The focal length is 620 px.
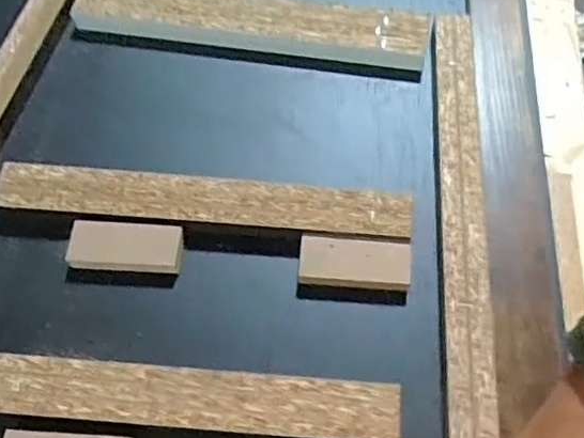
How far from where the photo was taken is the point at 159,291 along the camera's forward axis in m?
0.456

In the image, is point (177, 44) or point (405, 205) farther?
point (177, 44)

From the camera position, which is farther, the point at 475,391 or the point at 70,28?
the point at 70,28

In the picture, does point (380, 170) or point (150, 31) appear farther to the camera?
point (150, 31)

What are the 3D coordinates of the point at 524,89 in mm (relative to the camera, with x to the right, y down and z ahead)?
(193, -108, 502)

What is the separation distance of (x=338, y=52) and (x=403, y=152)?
11.0cm

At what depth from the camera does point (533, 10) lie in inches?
23.14

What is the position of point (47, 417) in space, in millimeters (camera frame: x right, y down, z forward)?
(-156, 126, 407)

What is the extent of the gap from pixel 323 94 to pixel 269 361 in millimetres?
229

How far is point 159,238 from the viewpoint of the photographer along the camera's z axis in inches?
18.14

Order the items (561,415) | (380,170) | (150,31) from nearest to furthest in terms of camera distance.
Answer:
(561,415)
(380,170)
(150,31)

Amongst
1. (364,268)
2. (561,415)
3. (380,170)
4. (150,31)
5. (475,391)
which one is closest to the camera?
(561,415)

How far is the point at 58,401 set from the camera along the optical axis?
409mm

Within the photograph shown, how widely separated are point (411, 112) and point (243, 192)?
158 mm

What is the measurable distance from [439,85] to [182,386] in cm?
30.7

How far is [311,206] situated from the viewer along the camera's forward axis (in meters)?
0.457

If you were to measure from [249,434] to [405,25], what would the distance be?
35.5cm

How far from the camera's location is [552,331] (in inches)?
16.47

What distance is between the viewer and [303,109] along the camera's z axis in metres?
0.522

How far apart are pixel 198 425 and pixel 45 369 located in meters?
0.109

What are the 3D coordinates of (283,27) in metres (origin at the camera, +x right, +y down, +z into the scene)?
(-0.007, -0.167, 0.535)

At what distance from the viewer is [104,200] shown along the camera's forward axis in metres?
0.468

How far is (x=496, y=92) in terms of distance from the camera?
49.8 centimetres
